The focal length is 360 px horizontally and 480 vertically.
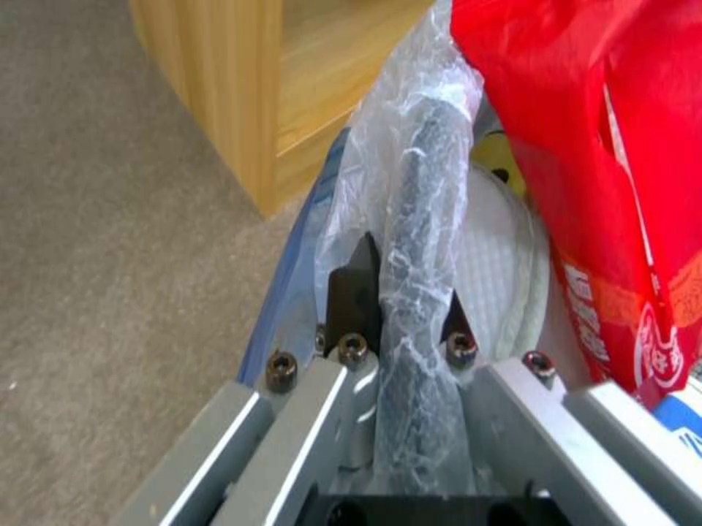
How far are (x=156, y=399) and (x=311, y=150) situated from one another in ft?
1.019

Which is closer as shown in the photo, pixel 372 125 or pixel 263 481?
pixel 263 481

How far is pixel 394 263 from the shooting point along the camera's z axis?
9.4 centimetres

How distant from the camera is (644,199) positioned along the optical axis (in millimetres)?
108

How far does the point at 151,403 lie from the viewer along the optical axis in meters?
0.396

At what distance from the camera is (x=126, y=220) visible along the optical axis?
18.96 inches

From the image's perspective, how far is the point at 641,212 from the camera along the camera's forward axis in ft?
0.358

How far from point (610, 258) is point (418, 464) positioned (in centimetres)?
8.4

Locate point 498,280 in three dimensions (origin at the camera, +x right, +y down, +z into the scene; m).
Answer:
(0.054, 0.004, 0.129)

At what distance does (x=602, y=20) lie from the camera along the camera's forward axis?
0.089m

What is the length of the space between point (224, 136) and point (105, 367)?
0.912 ft

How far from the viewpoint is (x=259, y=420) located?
0.081m

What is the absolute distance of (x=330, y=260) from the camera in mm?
124

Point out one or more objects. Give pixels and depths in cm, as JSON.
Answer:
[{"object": "red wrapper", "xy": [606, 161], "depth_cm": 10.1}, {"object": "white slipper", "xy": [498, 269], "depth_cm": 13.0}]

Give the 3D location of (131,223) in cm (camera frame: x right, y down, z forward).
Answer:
(-29.6, -4.1, 48.2)

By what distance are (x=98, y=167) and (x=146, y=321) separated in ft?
0.670

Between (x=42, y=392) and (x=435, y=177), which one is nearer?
(x=435, y=177)

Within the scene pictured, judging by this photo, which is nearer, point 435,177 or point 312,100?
point 435,177
